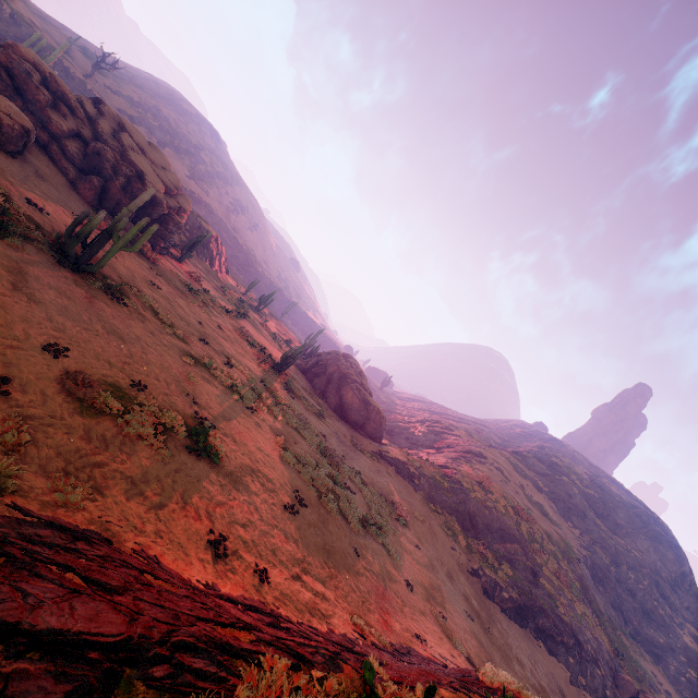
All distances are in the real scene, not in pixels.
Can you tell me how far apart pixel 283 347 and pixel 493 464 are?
30305mm

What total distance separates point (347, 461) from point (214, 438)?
13.1 m

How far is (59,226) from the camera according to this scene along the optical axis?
14.0 m

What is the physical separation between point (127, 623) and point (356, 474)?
19.2m

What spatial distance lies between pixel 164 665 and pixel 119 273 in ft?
54.2

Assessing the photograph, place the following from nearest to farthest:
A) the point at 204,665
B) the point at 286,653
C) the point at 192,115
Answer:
the point at 204,665 < the point at 286,653 < the point at 192,115

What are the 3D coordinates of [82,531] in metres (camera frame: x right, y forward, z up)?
(-3.71, 4.86, -2.54)

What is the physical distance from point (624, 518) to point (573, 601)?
37.1 meters

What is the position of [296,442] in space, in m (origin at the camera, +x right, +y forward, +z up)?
(-2.60, 17.17, -4.59)

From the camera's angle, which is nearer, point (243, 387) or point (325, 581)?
point (325, 581)

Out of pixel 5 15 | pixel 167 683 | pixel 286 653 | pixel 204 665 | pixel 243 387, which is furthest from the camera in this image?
pixel 5 15

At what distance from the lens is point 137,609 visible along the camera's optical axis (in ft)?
10.8

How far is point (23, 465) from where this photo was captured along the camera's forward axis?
5406 mm

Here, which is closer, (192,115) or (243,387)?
(243,387)

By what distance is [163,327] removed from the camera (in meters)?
14.7

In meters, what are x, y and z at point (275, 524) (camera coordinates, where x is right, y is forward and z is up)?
(-2.10, 9.95, -4.99)

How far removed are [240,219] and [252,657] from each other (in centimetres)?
8256

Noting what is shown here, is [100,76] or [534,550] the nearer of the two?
[534,550]

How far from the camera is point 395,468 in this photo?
29438mm

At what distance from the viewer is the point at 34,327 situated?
26.7ft

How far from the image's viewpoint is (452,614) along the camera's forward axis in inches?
630

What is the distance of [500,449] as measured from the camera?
57.0 metres

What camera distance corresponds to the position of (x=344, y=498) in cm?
1595
